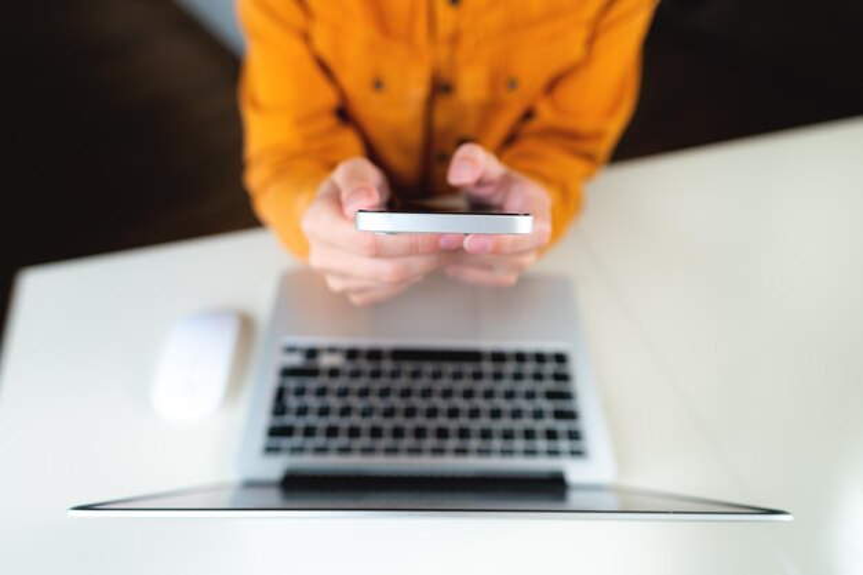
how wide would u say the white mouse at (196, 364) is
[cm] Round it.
~6 centimetres

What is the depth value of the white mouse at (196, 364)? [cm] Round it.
~57 centimetres

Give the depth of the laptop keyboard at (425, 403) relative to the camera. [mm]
~544 millimetres

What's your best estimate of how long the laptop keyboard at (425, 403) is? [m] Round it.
~0.24 metres

